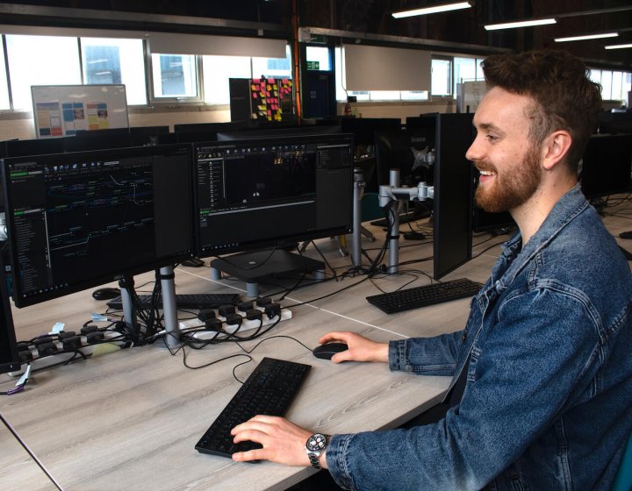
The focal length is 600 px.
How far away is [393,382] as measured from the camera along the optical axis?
1440 mm

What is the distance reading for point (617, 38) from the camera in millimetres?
14664

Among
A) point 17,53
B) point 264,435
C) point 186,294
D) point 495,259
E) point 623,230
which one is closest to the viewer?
point 264,435

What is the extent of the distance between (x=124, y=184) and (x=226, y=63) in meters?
7.06

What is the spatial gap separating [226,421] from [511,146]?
2.58ft

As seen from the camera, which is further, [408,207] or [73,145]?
[408,207]

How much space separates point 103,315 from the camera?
1.92 metres

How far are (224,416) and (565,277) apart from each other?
2.38 ft

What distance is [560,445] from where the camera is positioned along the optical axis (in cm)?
103

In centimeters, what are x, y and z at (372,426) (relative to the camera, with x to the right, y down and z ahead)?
(12, 37, 124)

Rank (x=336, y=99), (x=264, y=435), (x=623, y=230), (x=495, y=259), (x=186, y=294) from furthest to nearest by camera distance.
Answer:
1. (x=336, y=99)
2. (x=623, y=230)
3. (x=495, y=259)
4. (x=186, y=294)
5. (x=264, y=435)

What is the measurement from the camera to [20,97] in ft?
21.2

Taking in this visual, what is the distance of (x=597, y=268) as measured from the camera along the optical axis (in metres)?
0.99

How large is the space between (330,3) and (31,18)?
4351 mm

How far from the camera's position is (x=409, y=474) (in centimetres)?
102

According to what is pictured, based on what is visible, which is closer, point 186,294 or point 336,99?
point 186,294

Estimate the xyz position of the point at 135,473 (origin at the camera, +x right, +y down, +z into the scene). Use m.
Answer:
(-0.33, 0.42, 1.09)

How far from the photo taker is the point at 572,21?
43.3 ft

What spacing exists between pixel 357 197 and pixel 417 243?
23.5 inches

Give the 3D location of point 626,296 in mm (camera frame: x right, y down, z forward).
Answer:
(522, 86, 1008)

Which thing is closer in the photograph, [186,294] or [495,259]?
[186,294]

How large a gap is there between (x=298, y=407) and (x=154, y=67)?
6990 millimetres

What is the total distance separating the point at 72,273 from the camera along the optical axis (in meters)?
1.48
